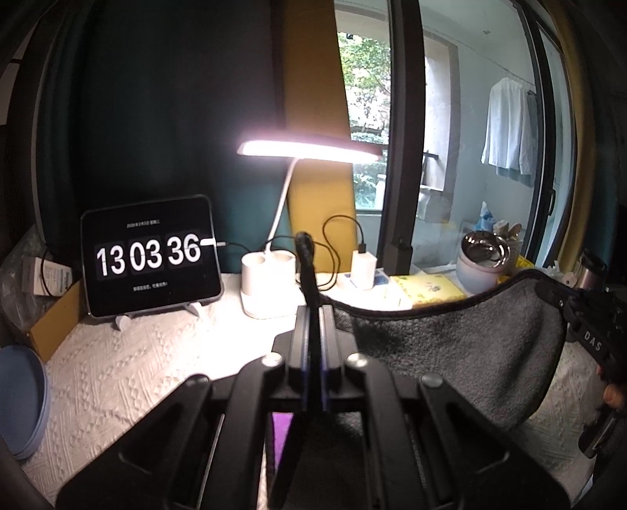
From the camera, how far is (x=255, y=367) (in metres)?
0.074

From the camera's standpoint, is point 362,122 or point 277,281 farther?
point 362,122

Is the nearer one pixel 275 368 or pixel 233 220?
pixel 275 368

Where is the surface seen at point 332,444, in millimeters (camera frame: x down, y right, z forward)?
(91, 10, 88)

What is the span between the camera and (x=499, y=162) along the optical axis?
1.338 meters

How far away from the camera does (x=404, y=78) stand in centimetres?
43.9

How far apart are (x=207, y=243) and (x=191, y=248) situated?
3.0cm

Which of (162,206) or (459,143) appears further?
(459,143)

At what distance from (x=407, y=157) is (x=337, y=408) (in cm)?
57.8

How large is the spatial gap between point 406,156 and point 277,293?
0.433 metres

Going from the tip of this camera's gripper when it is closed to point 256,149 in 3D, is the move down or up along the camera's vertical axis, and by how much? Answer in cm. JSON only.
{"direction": "up", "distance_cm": 13.3}

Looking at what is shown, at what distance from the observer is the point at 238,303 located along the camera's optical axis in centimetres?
39.2

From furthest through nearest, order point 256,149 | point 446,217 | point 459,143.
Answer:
point 446,217 > point 459,143 > point 256,149

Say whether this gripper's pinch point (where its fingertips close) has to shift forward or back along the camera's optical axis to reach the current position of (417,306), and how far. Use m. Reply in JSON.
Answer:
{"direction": "forward", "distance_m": 0.202}

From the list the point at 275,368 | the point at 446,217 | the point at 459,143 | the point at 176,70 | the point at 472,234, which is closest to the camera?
the point at 275,368

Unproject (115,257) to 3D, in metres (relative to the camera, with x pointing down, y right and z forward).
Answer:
(0.006, -0.318, 0.292)

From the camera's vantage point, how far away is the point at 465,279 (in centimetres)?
43.5

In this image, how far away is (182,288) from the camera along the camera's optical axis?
348mm

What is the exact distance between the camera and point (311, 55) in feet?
0.883

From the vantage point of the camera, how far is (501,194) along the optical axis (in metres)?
1.821

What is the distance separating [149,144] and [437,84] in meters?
2.582

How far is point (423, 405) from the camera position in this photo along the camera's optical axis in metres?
0.057

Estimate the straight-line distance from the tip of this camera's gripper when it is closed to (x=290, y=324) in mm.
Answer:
240

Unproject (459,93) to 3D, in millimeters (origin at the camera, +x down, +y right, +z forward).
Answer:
(-1562, 1451, 1625)

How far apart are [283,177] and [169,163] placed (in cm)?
20.5

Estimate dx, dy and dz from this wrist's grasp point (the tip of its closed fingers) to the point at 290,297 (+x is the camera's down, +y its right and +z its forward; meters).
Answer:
(0.040, -0.036, 0.273)

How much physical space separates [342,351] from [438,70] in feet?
8.987
